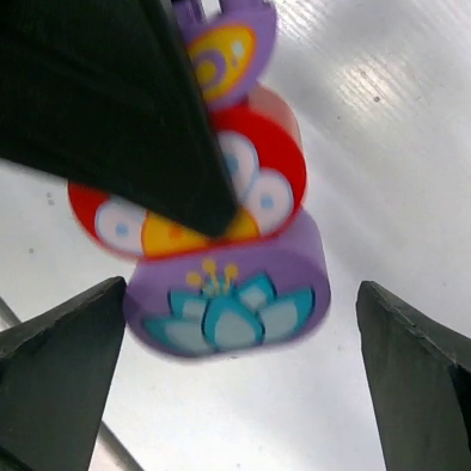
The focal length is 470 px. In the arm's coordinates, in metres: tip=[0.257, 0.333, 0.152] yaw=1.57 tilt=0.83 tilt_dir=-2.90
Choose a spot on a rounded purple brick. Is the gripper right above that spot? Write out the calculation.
Rounded purple brick: at (233, 299)
Going straight down, the gripper lands at: (240, 290)
Offset right in the picture: about 0.002 m
Offset up in the picture: about 0.000 m
Picture right, in the arm's axes = (cos(yaw), sin(yaw)) = (cos(1.57), sin(1.57)) = (0.001, 1.000)
Picture up, in the arm's axes = (-sin(yaw), cos(yaw)) = (-1.000, 0.001)
Move = offset right * picture right + offset up * picture up = 0.002 * (0.001, 1.000) + 0.000 * (-1.000, 0.001) = (0.000, 0.002) m
New position = tip + move = (0.257, 0.333) + (0.000, 0.002) = (0.257, 0.335) m
Length of the move = sqrt(0.000^2 + 0.002^2) = 0.002 m
Lined up (within 0.02 m)? 0.002 < 0.02, so yes
